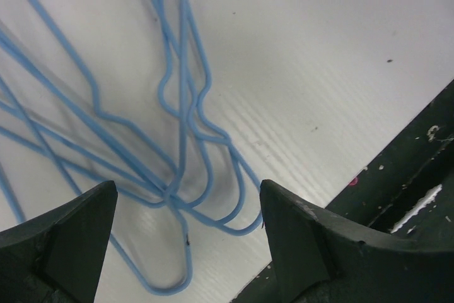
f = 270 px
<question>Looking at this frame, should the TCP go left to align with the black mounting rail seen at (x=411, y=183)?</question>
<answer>no</answer>
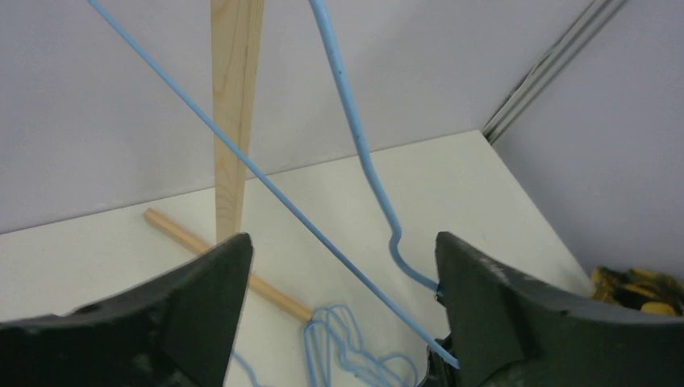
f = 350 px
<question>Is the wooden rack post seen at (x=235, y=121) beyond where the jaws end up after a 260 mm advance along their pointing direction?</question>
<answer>no</answer>
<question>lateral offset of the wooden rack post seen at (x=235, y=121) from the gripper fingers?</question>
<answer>left 74 mm</answer>
